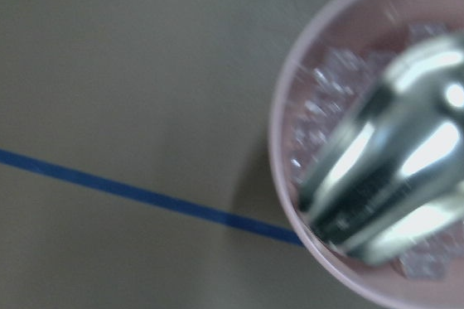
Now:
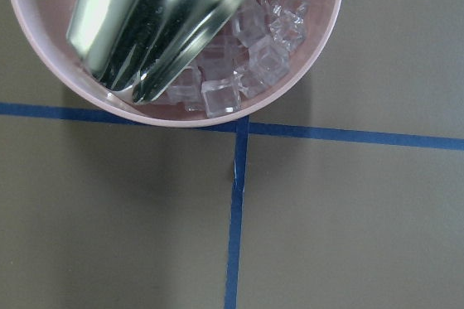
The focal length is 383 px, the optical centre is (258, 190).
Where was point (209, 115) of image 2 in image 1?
[404, 274]
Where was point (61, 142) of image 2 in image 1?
[219, 250]
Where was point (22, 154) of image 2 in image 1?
[177, 254]
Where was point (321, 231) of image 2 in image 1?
out of view
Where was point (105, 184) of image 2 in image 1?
[255, 302]
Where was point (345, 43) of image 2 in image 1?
out of view
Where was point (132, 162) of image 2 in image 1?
[286, 285]
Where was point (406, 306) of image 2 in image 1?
out of view
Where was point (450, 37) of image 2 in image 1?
out of view
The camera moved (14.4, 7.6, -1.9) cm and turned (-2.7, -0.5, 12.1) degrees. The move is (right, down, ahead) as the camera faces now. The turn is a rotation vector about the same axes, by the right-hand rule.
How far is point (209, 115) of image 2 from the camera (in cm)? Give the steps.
Same point in image 1: (404, 274)
Lens distortion: small
Without the rotation = (404, 274) rotated by (2.7, 0.5, -12.1) degrees = (419, 223)
Parallax in x = 419 − 209 = 210 px
Pixels from centre = 419 − 258 = 161 px
Depth = (focal length × move right − pixels from centre × move ahead) ÷ parallax = (383 × 14.4 − 161 × (-1.9)) ÷ 210 = (5515.2 − (-305.9)) ÷ 210 = 5821.1 ÷ 210 = 27.7 cm
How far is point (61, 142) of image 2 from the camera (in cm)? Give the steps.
Same point in image 1: (219, 250)
Lens distortion: small
Without the rotation = (219, 250) rotated by (2.7, 0.5, -12.1) degrees = (234, 238)
Parallax in x = 234 − 61 = 173 px
Pixels from centre = 234 − 258 = -24 px
Depth = (focal length × move right − pixels from centre × move ahead) ÷ parallax = (383 × 14.4 − (-24) × (-1.9)) ÷ 173 = (5515.2 − 45.6) ÷ 173 = 5469.6 ÷ 173 = 31.6 cm
